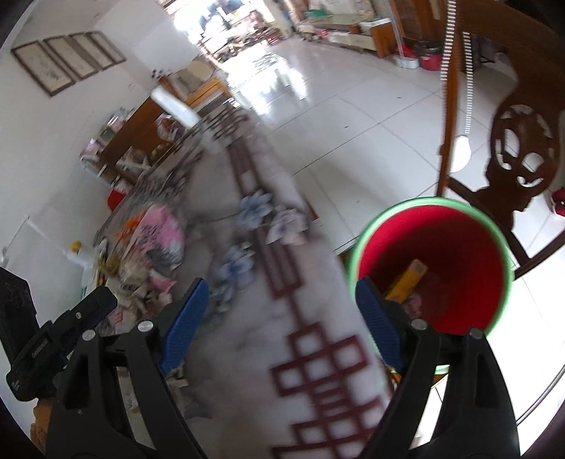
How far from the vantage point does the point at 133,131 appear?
0.610m

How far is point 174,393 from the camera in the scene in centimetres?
24.1

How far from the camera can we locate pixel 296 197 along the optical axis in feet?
1.033

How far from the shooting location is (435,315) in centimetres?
35.0

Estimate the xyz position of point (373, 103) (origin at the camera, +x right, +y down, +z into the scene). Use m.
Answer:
(0.673, -0.924, 1.349)

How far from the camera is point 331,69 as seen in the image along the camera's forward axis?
185.2cm

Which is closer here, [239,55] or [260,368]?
[260,368]

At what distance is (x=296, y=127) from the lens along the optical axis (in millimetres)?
1603

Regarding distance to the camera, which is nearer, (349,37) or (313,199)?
(313,199)

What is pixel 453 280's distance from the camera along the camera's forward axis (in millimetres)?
334

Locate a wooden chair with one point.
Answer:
(518, 150)

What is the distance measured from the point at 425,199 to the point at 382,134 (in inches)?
45.00

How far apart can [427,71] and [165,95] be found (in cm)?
199.9

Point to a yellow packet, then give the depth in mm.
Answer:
(408,279), 395 mm

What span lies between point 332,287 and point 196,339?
202 mm

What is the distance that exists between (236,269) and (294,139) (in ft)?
4.746

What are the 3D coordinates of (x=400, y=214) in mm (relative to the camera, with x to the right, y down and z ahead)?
(174, -21, 296)

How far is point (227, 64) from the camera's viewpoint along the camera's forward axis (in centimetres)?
379.4
